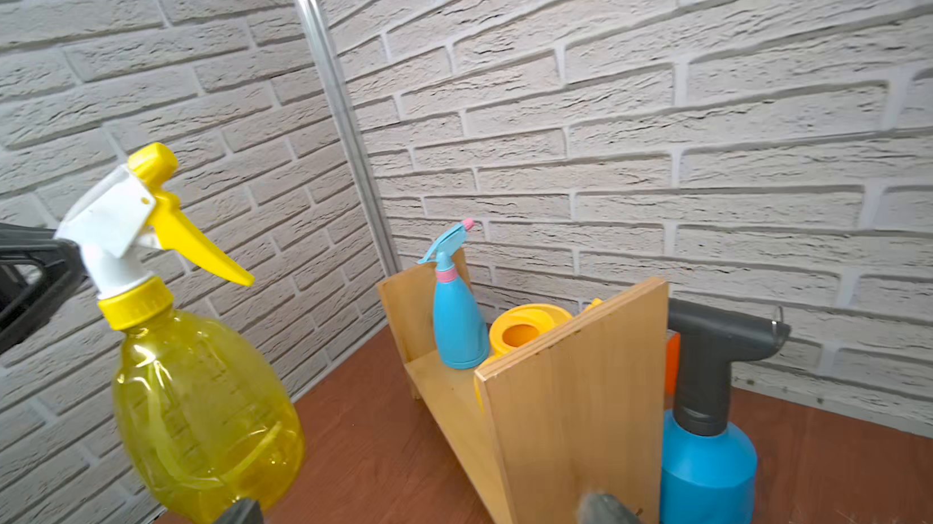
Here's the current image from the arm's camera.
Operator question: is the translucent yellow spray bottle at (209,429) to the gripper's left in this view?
yes

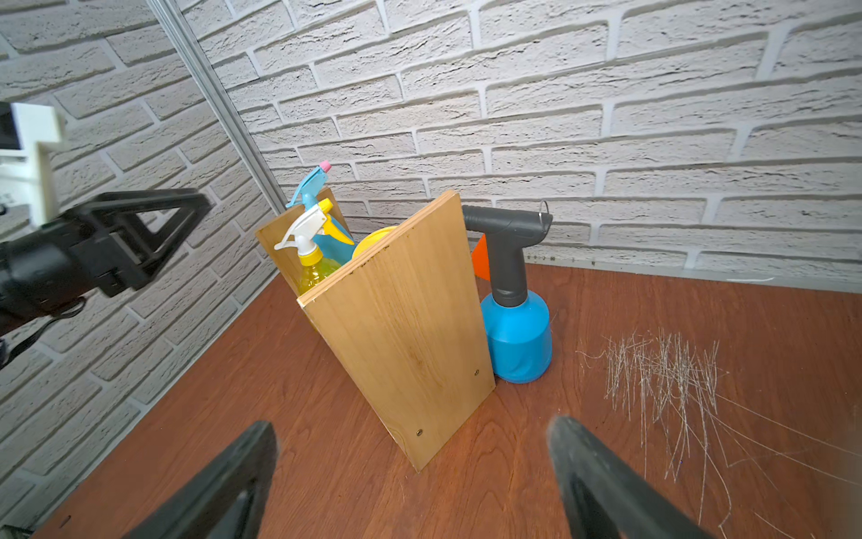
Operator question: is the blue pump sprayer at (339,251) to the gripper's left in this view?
yes

